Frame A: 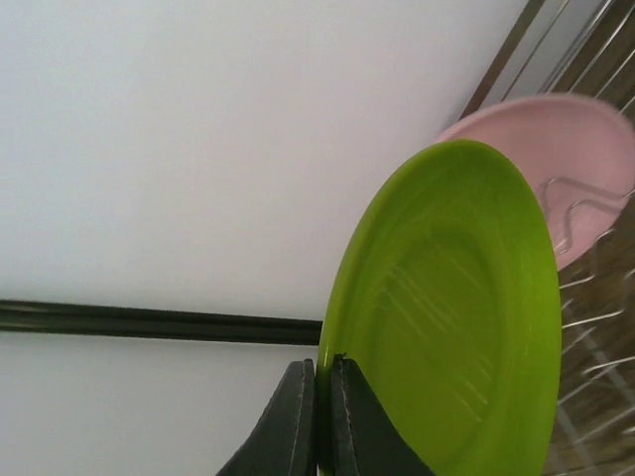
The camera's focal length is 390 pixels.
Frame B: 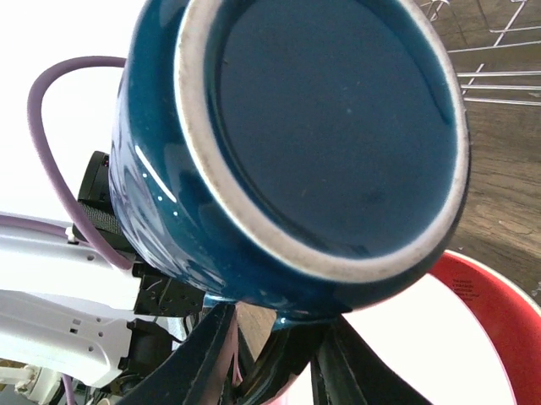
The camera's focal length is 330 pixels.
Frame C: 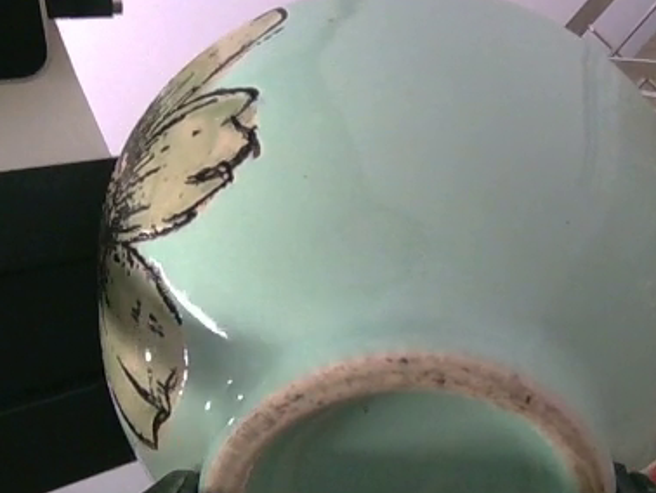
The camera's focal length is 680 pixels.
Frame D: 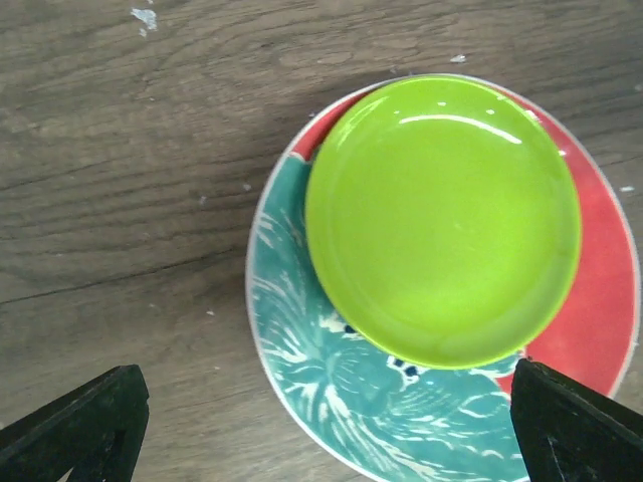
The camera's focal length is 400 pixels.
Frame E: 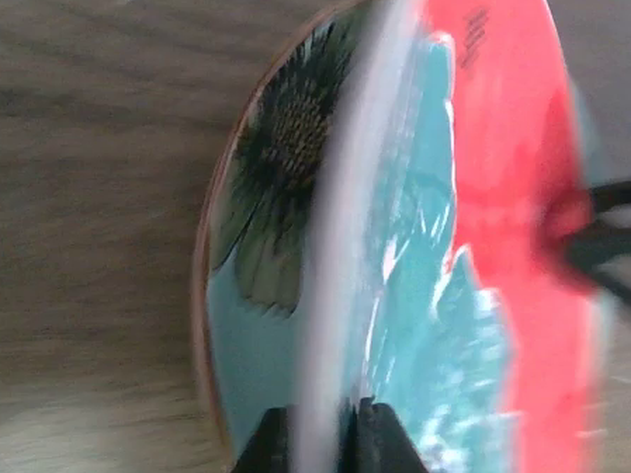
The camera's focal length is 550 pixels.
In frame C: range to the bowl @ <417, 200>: 8 centimetres
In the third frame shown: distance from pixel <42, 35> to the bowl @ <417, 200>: 10 centimetres
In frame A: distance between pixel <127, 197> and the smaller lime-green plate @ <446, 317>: 35 centimetres
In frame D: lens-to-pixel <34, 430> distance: 6 centimetres
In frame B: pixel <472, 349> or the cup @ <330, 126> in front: the cup @ <330, 126>
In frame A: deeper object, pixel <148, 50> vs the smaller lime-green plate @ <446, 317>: pixel <148, 50>
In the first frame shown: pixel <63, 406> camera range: 44 centimetres
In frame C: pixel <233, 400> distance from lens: 8 centimetres
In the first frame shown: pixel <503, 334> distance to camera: 18 centimetres
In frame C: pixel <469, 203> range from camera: 8 centimetres
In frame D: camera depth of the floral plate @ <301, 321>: 19 centimetres
